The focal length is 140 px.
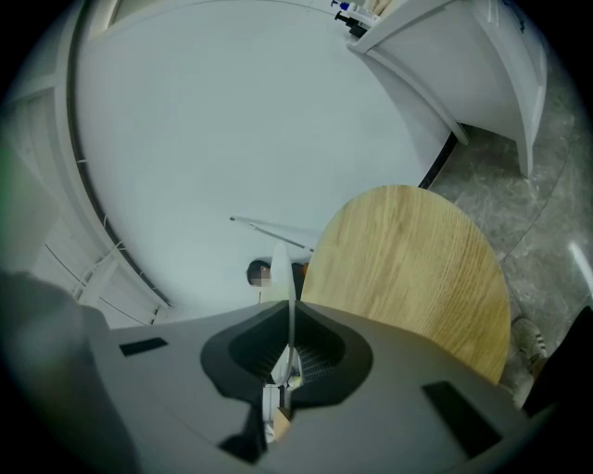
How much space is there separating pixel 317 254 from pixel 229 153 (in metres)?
0.599

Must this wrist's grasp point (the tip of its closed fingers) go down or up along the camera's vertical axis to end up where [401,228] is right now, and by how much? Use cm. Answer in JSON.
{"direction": "up", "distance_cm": 6.2}

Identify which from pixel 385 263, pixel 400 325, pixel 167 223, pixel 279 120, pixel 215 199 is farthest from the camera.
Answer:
pixel 167 223

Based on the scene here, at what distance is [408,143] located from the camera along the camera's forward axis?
51.5cm

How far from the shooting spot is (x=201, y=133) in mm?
485

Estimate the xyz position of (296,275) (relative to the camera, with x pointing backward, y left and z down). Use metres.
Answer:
(-1.030, -0.007, 0.312)

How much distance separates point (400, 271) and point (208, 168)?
2.731 ft

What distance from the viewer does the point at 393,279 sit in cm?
18.3

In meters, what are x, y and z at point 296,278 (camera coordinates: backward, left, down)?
(-1.015, 0.000, 0.329)

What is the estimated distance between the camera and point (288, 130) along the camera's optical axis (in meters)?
0.511

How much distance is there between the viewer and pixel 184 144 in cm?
50.5

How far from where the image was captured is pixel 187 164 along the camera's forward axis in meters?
0.573

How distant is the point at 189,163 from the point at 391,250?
88.4 centimetres

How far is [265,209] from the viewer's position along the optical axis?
30.83 inches

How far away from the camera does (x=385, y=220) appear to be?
22.7cm

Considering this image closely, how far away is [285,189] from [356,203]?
1.472 feet

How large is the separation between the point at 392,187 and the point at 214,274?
152.1cm

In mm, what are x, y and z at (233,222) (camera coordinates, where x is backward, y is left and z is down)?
(-842, 399, -73)

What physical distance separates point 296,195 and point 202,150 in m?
0.525

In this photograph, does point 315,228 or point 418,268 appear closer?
point 418,268

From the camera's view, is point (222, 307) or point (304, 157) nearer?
point (304, 157)

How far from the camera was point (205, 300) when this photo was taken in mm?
1809

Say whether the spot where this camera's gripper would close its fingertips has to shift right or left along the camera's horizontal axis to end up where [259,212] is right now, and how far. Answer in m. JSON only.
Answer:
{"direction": "left", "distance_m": 0.203}

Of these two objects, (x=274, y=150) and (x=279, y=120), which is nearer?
(x=279, y=120)

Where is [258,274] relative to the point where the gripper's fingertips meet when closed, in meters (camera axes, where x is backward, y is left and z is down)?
(-0.913, 0.281, 0.253)

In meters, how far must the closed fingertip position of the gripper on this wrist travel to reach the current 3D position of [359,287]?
0.202

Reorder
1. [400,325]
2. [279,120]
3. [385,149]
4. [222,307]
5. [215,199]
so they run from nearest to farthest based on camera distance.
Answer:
[400,325]
[279,120]
[385,149]
[215,199]
[222,307]
